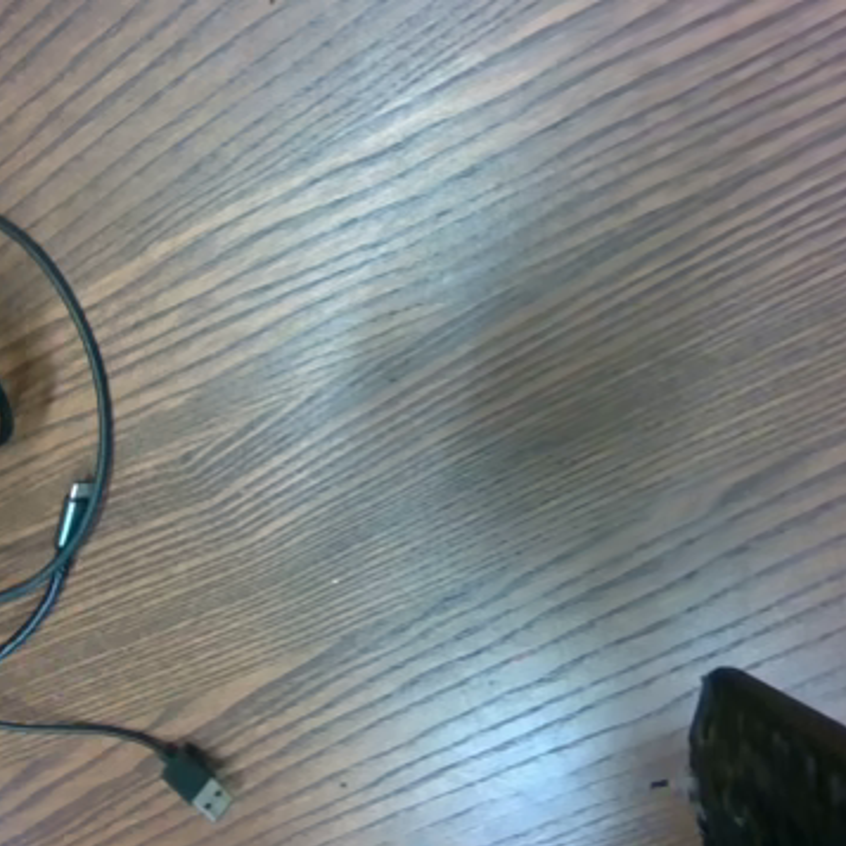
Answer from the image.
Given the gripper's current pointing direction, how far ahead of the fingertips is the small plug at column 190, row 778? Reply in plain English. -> The along-axis distance from the fingertips to the small plug at column 190, row 778 works out to 6.0 inches.
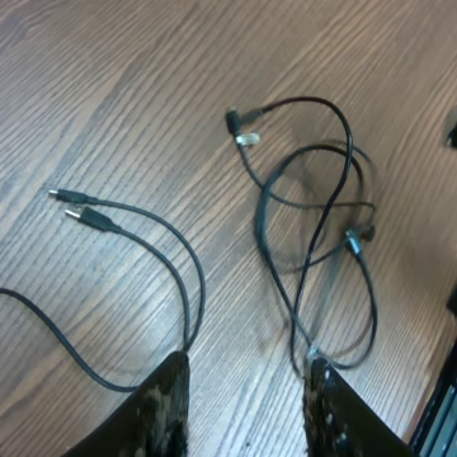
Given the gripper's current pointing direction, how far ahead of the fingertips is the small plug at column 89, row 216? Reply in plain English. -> The along-axis distance from the fingertips to the small plug at column 89, row 216 works out to 10.3 inches.
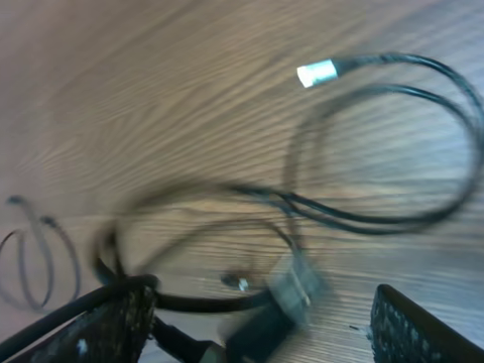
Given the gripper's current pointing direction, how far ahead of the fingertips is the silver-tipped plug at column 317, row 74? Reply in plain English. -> The along-axis distance from the fingertips to the silver-tipped plug at column 317, row 74 works out to 8.2 inches.
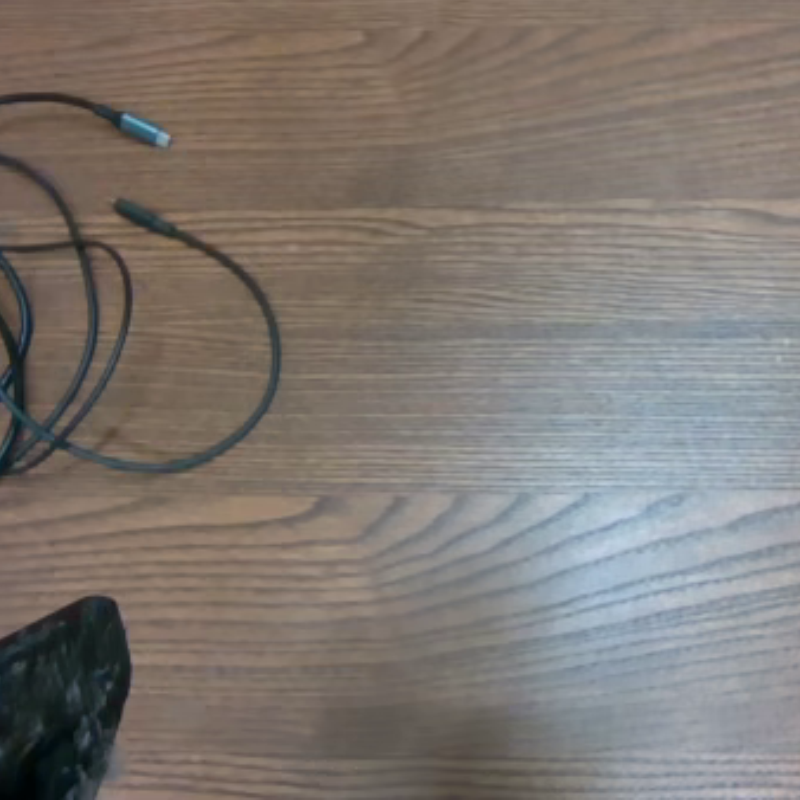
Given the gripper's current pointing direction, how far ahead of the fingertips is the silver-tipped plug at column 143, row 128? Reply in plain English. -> The along-axis distance from the fingertips to the silver-tipped plug at column 143, row 128 works out to 15.2 inches.
